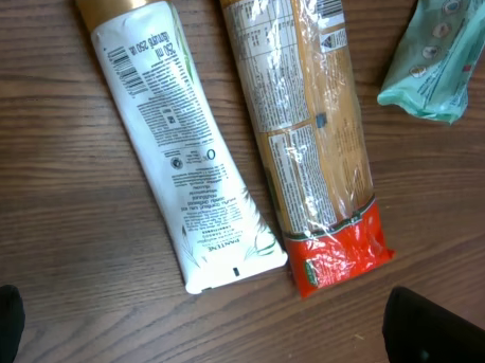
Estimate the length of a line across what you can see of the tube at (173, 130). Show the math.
Physical span ≈ 5.2 cm
Edges: (134, 146), (212, 116)
Span in the image = √((212 − 134)² + (146 − 116)²) = 84 px
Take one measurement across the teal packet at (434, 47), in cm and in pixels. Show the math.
Physical span ≈ 5.7 cm
Edges: (404, 34), (475, 65)
Span in the image = √((475 − 404)² + (65 − 34)²) = 77 px
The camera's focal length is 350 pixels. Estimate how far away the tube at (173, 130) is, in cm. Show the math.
Distance = focal length × physical span / span in the image = 350 × 5.2 / 84 = 21.7 cm
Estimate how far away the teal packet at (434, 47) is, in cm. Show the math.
Distance = focal length × physical span / span in the image = 350 × 5.7 / 77 = 25.9 cm
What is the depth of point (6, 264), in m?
0.22
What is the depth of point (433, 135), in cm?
31.5
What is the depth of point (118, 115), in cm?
22.0
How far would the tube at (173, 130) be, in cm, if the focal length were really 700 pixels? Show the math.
Distance = focal length × physical span / span in the image = 700 × 5.2 / 84 = 43.3 cm
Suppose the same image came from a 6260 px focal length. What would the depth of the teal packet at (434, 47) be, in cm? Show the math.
Distance = focal length × physical span / span in the image = 6260 × 5.7 / 77 = 463.4 cm
